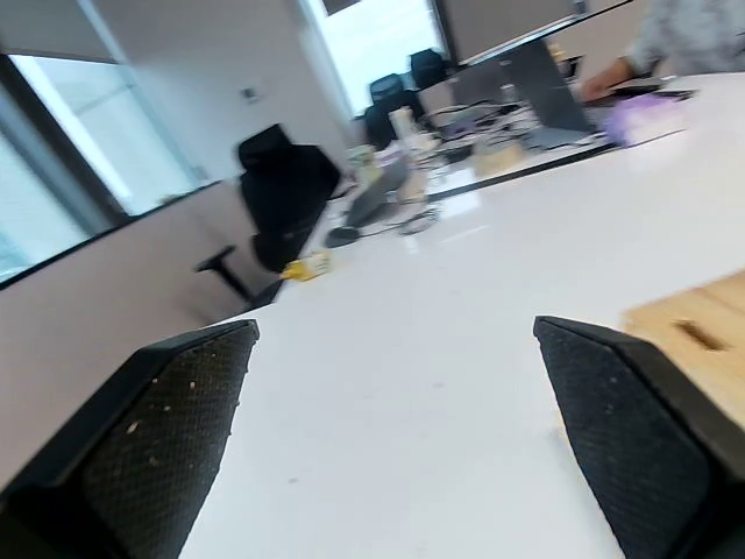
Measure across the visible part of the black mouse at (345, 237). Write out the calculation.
True size ≈ 7.5 cm
Edge pixels: (326, 237), (359, 237)
Size in the image = 359 - 326 = 33 px
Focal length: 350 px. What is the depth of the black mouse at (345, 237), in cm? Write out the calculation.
Depth = focal length · true size / size in the image = 350 · 7.5 / 33 = 79.5 cm
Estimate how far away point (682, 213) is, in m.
0.412
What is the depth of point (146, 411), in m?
0.057
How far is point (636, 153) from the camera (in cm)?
61.2
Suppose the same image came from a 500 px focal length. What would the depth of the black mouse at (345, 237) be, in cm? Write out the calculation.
Depth = focal length · true size / size in the image = 500 · 7.5 / 33 = 113.6 cm
